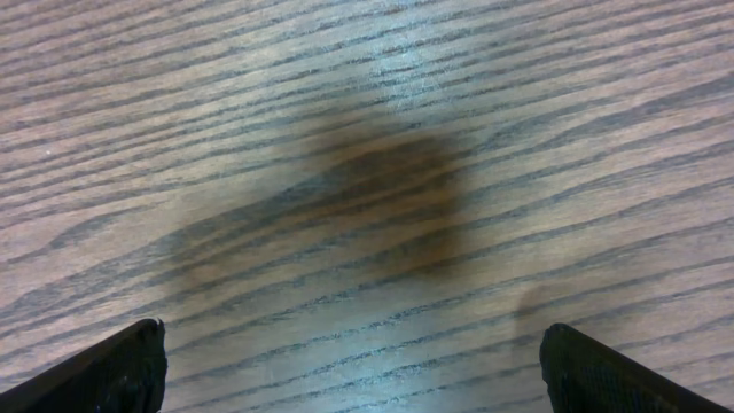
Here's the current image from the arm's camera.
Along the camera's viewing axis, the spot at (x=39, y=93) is 4 inches out.
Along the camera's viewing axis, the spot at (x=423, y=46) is 4 inches out.
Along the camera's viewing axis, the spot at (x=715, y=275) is 4 inches out.
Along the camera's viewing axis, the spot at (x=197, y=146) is 4 inches out.
